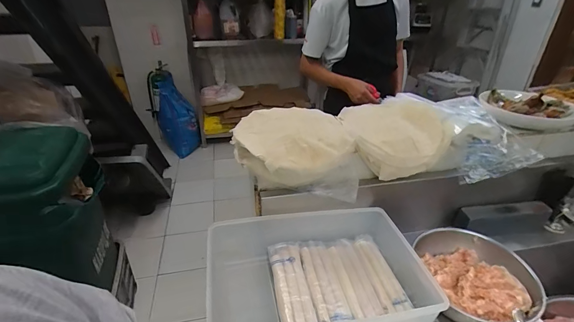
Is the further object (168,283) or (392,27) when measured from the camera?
(168,283)

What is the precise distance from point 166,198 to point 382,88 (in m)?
1.713

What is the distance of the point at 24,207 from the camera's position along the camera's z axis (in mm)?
879

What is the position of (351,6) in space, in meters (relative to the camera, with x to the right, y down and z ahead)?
(0.262, -0.629, 1.237)

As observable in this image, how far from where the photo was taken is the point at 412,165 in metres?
0.655

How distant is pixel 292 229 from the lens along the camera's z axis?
0.676 metres

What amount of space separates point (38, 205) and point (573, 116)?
4.702ft

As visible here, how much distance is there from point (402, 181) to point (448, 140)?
131 mm

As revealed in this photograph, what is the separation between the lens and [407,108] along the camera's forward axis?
0.746 m

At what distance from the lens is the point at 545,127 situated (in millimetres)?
736

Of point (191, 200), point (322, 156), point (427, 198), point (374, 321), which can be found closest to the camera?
point (374, 321)

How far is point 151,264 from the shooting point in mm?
1856

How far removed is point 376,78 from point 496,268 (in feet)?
3.628

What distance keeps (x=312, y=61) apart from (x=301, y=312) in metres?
1.184

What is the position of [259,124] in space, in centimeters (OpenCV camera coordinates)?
(-5.9, -8.0, 66.0)

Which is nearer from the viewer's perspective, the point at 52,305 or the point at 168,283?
the point at 52,305

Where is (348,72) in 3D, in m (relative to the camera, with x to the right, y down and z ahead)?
(0.294, -0.427, 1.468)

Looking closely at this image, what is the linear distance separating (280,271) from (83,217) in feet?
2.499

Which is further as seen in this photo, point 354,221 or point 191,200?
point 191,200

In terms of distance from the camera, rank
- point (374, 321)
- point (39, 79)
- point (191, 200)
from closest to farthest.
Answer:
point (374, 321) < point (39, 79) < point (191, 200)

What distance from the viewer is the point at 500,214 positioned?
2.439ft

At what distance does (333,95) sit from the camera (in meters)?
1.477

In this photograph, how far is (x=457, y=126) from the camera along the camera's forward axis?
0.669 metres
